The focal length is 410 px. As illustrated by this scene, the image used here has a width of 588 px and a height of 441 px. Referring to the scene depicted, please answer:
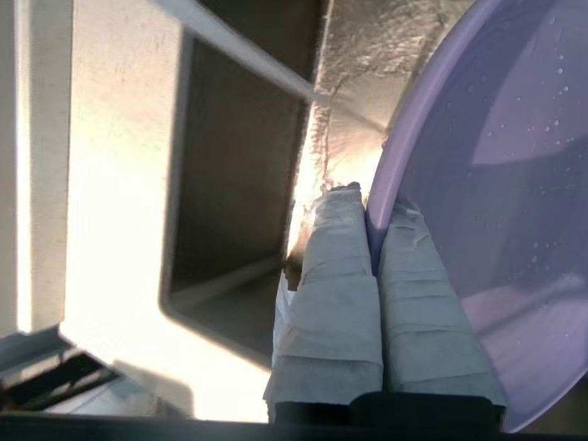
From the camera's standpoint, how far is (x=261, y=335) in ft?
1.356

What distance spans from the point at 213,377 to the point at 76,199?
9.86 inches

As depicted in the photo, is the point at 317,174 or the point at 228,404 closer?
the point at 228,404

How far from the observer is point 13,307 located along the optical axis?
481mm

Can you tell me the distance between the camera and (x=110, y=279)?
46.3cm

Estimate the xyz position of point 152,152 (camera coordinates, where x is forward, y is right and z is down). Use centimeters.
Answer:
(40.6, -13.5, -6.6)

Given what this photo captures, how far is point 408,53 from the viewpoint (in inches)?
19.85

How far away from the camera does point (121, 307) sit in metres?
0.461

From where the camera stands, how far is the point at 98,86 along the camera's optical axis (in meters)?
0.426

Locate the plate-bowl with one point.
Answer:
(553,201)

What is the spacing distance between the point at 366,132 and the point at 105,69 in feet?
1.019

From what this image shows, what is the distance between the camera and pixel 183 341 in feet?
1.385

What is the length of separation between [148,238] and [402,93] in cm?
35.1

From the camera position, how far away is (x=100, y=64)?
419 millimetres

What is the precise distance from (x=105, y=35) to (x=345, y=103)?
0.293 m

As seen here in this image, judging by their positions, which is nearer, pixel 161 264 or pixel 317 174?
pixel 161 264

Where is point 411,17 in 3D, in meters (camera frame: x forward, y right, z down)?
(0.498, 0.148, -0.255)

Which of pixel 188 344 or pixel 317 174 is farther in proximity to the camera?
pixel 317 174
